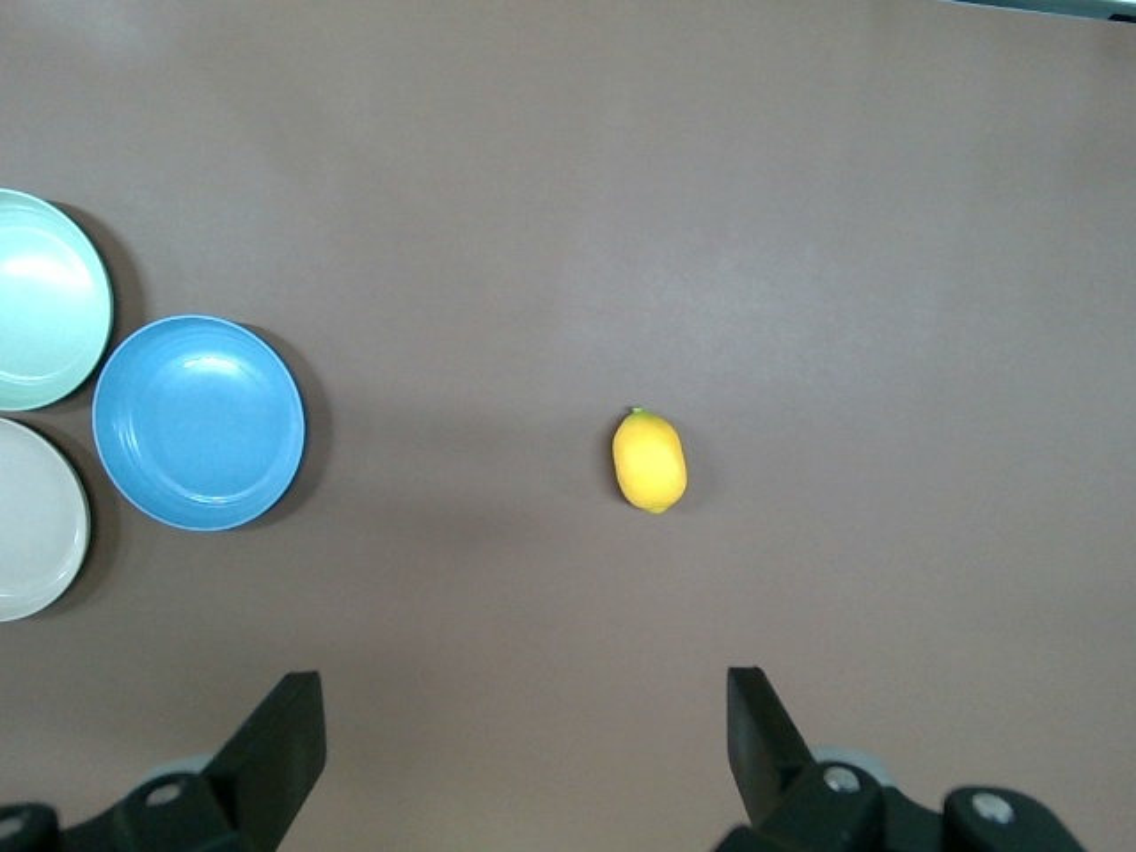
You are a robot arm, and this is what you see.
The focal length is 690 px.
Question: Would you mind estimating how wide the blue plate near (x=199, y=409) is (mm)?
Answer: roughly 196 mm

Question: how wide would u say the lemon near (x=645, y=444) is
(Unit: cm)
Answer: roughly 6 cm

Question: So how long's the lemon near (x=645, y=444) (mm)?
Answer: roughly 86 mm

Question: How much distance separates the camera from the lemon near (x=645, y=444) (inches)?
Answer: roughly 22 in

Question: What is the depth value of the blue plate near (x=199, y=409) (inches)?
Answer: roughly 25 in

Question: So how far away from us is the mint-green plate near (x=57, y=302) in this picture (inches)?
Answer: roughly 25 in

